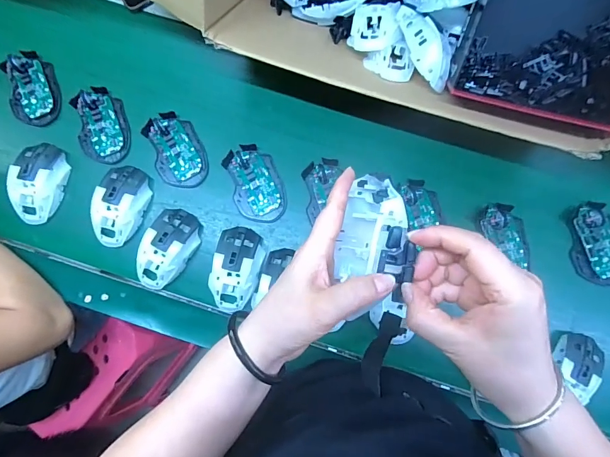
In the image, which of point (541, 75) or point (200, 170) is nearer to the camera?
point (541, 75)

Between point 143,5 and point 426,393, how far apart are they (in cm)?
67.1

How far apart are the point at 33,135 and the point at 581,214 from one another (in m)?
0.810

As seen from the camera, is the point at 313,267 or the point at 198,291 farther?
the point at 198,291

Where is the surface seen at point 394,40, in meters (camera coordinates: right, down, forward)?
(0.110, -0.232, 0.463)

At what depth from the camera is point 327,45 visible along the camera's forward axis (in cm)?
52.8

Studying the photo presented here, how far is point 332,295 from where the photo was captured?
242 mm

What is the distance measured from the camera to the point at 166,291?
1.786 feet

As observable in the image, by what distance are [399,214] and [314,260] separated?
0.068 metres

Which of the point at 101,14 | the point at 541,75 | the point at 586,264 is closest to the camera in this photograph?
the point at 541,75

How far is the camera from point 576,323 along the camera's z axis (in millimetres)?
521

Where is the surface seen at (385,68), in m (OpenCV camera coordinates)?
(0.101, -0.201, 0.472)

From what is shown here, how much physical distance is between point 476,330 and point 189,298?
41.5 cm

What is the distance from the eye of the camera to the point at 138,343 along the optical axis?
0.817 metres

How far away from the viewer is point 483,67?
0.465 metres

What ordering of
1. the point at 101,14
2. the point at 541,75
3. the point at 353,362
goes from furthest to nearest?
the point at 101,14, the point at 541,75, the point at 353,362

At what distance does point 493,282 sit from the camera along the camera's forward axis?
0.221 metres

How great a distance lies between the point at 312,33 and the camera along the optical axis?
1.728 ft

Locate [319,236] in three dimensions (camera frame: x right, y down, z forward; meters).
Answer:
(0.010, 0.006, 0.276)

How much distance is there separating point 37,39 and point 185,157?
0.303m

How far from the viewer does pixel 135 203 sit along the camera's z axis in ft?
1.743

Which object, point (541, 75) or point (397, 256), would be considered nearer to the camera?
point (397, 256)

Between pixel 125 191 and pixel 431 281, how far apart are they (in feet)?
1.426
